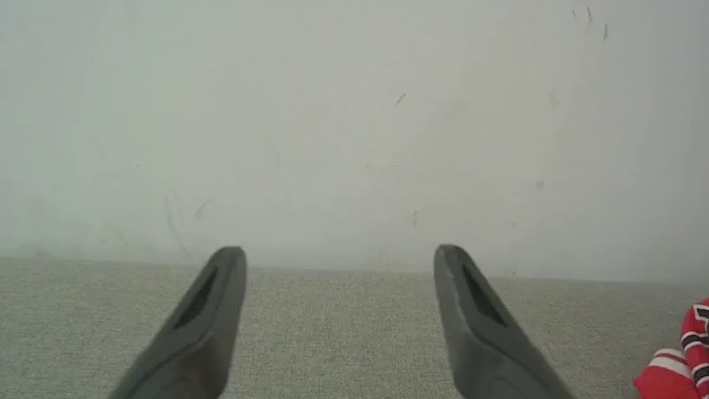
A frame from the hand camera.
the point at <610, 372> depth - 11.7 inches
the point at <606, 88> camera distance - 18.3 inches
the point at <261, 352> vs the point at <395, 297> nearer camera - the point at <261, 352>
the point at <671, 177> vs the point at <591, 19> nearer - the point at <591, 19>
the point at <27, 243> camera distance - 21.7 inches
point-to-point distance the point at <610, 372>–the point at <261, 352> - 8.4 inches
